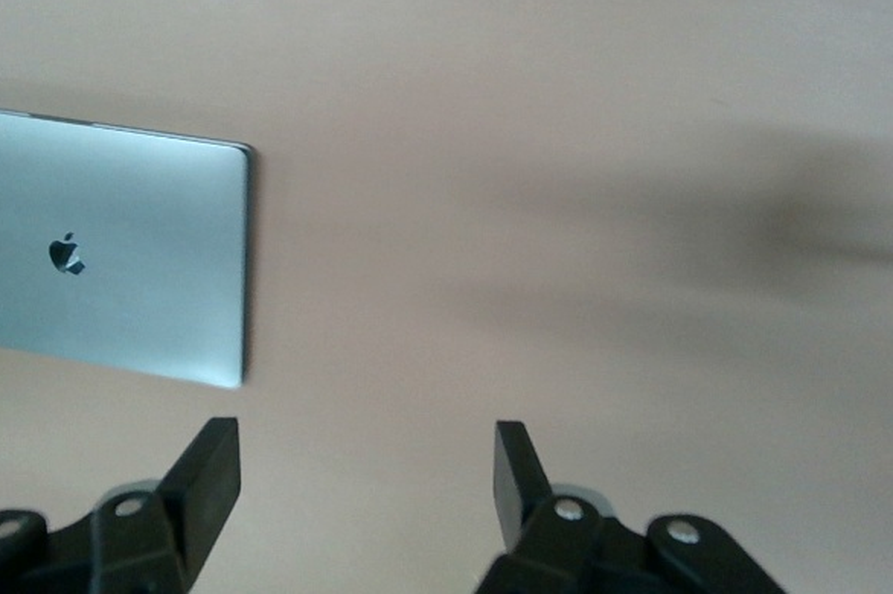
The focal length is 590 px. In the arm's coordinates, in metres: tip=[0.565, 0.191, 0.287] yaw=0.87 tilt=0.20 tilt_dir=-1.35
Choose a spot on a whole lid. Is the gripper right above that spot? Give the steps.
Whole lid: pixel (80, 261)
Spot straight below the gripper: (437, 204)
Offset right in the picture: about -0.292 m
Offset up in the picture: about -0.050 m
Picture right, in the arm's axes = (cos(yaw), sin(yaw)) = (cos(0.87), sin(0.87)) = (0.645, 0.764)
Picture up, in the arm's axes = (-sin(yaw), cos(yaw)) = (-0.764, 0.645)
Move = offset right * picture right + offset up * picture up = -0.292 * (0.645, 0.764) + (-0.050) * (-0.764, 0.645) = (-0.150, -0.255) m
New position = tip + move = (0.565, 0.191) + (-0.150, -0.255) = (0.415, -0.064) m
Length of the move = sqrt((-0.150)^2 + (-0.255)^2) = 0.296 m
Lined up (within 0.02 m)? 0.296 >= 0.02, so no
